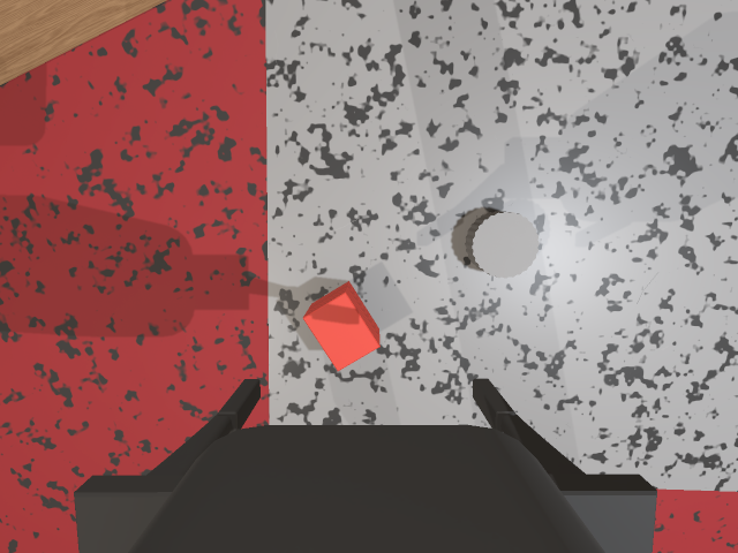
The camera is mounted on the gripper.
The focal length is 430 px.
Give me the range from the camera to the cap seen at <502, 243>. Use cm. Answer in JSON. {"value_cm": 24.1}
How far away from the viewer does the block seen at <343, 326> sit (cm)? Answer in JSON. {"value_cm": 23.2}
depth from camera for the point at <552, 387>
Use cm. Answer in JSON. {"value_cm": 27.5}
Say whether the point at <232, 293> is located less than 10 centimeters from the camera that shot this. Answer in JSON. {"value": false}
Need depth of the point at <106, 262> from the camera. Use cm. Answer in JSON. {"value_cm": 26.5}
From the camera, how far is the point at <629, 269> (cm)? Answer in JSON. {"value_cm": 26.2}
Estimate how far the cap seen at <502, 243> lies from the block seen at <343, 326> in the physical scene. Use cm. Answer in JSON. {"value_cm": 10.1}
